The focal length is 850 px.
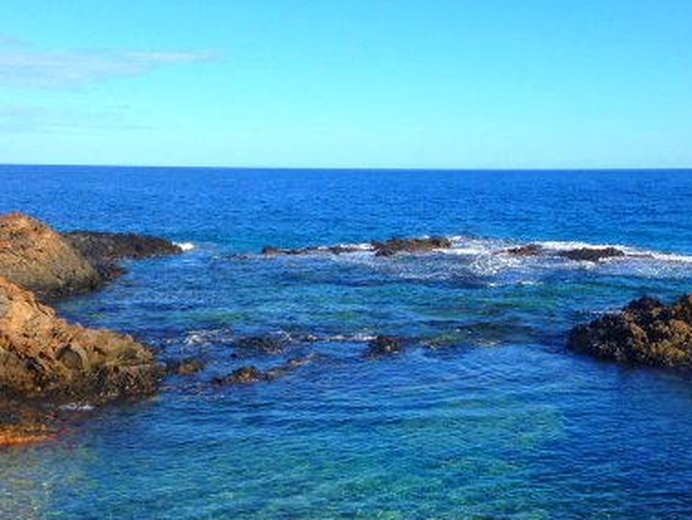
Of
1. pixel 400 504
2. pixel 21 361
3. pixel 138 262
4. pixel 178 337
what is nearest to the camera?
pixel 400 504

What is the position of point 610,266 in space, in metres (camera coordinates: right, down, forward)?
(16.63, 0.38, 52.11)

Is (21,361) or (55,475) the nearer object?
(55,475)

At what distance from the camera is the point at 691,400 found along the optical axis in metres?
23.8

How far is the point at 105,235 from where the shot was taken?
215 ft

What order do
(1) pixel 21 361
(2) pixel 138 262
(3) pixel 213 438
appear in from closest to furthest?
(3) pixel 213 438
(1) pixel 21 361
(2) pixel 138 262

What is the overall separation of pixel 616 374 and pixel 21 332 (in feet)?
61.4

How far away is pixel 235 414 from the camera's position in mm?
23236

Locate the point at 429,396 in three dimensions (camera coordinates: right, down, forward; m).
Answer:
(2.46, 4.04, 24.74)

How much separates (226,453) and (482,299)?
23266 mm

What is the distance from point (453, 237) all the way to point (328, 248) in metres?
14.7

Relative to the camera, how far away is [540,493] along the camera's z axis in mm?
16975

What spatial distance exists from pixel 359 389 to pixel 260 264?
31568 millimetres

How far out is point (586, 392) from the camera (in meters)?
24.8

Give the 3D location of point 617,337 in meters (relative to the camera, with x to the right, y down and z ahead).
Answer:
(9.78, 2.79, 29.64)

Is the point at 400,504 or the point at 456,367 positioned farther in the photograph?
the point at 456,367

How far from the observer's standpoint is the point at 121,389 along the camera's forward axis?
25.6 m

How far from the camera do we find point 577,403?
23.7 meters

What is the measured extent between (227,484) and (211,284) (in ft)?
99.1

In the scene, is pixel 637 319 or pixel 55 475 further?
pixel 637 319

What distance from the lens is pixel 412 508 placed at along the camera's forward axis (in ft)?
54.0

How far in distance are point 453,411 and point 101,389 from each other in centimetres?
1045

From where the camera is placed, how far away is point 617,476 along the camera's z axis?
17810mm
